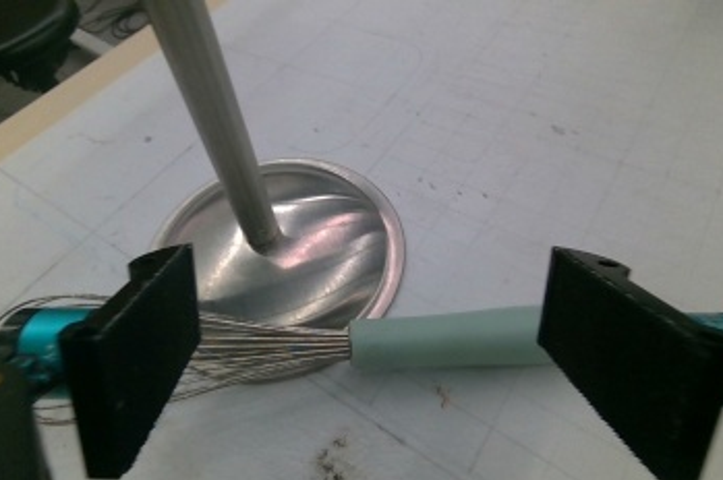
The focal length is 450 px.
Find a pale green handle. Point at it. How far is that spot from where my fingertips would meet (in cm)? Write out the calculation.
Where the fingertips would meet: at (363, 278), depth ≈ 11.4 cm
Pale green handle: at (485, 336), depth ≈ 18.8 cm
Forward = object depth - fingertip depth = 18.8 - 11.4 = 7.4 cm
Right of the fingertips ≈ 5.7 cm
Down from the fingertips ≈ 2.9 cm
Total distance = √(forward² + right² + down²) = √(7.4² + 5.7² + 2.9²) = 9.8 cm
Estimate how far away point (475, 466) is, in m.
0.18
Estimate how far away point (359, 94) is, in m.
0.33
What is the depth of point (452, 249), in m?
0.24
